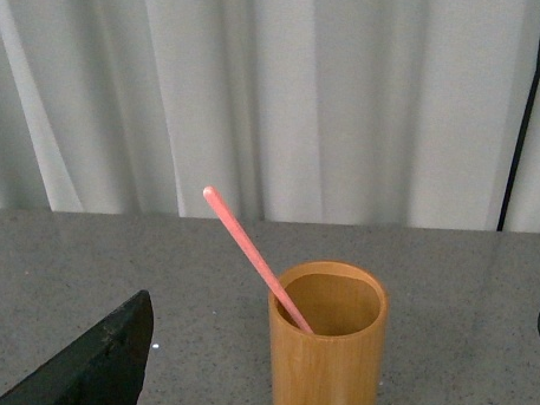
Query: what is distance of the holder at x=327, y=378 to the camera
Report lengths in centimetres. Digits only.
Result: 30.6
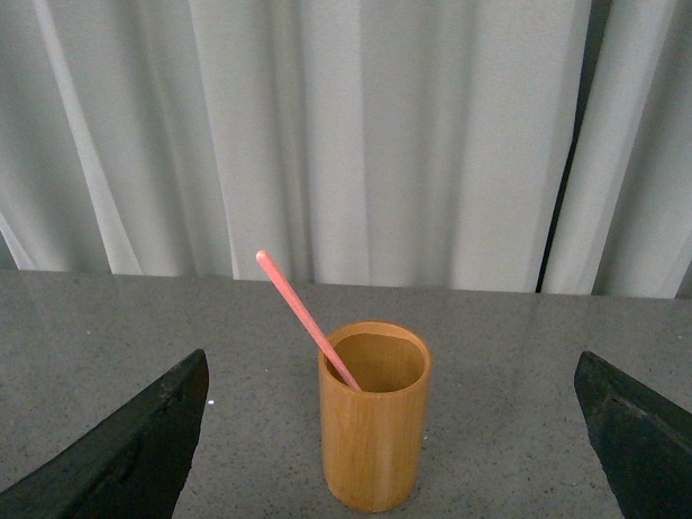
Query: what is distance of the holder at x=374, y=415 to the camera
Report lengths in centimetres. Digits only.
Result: 29.7
